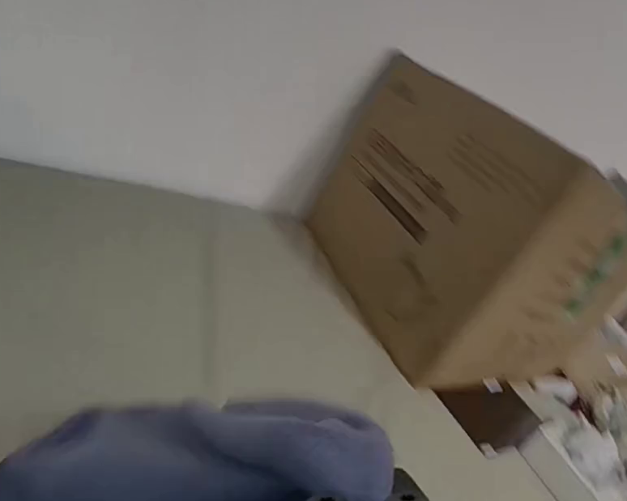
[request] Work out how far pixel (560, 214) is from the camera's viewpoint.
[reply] The camera is 0.631 meters from pixel (560, 214).
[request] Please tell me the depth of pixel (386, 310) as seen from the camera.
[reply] Approximately 0.882 meters.
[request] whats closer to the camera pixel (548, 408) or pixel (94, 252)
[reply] The nearer one is pixel (94, 252).
